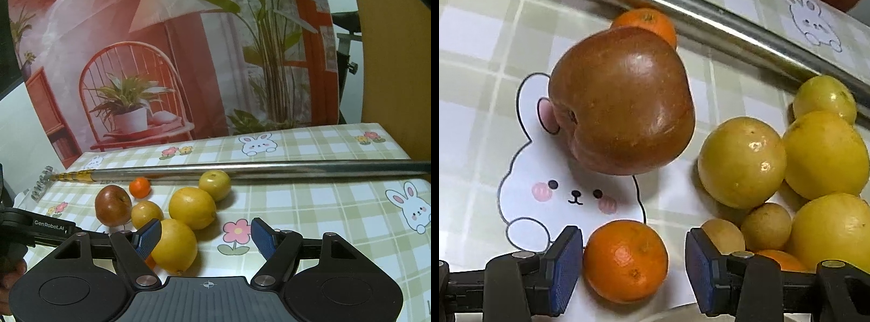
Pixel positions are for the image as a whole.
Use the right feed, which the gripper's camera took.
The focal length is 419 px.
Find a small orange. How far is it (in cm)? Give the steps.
Pixel: (626, 260)
Edges: (626, 219), (626, 304)
Apparent span = 304 − 219 = 85 px
Real span ≈ 3.5 cm
Distance from the camera = focal length × real span / apparent span = 419 × 3.5 / 85 = 17.3 cm
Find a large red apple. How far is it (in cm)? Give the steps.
Pixel: (623, 108)
Edges: (599, 32), (647, 172)
Apparent span = √((647 − 599)² + (172 − 32)²) = 148 px
Real span ≈ 6.4 cm
Distance from the camera = focal length × real span / apparent span = 419 × 6.4 / 148 = 18.1 cm
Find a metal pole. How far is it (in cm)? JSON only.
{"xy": [697, 19], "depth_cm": 26.3}
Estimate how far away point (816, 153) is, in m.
0.222
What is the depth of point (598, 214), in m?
0.192
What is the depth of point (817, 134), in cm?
22.4
